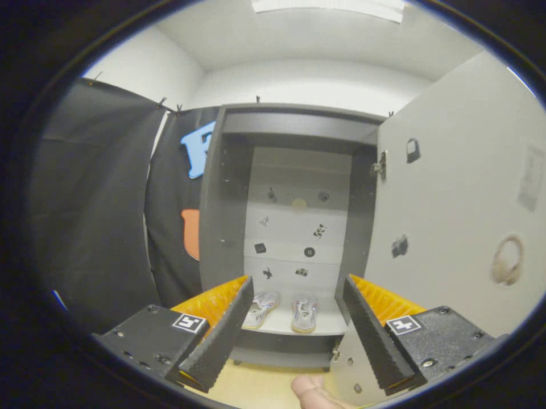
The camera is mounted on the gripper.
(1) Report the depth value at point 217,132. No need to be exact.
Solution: 0.38 m.
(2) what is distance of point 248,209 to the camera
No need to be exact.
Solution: 0.64 m.
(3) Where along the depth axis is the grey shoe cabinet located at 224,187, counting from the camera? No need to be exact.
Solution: 0.45 m.
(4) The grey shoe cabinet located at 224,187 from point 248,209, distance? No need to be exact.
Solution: 0.20 m.
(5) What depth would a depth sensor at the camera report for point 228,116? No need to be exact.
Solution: 0.39 m.
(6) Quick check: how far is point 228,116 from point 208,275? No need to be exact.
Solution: 0.44 m.
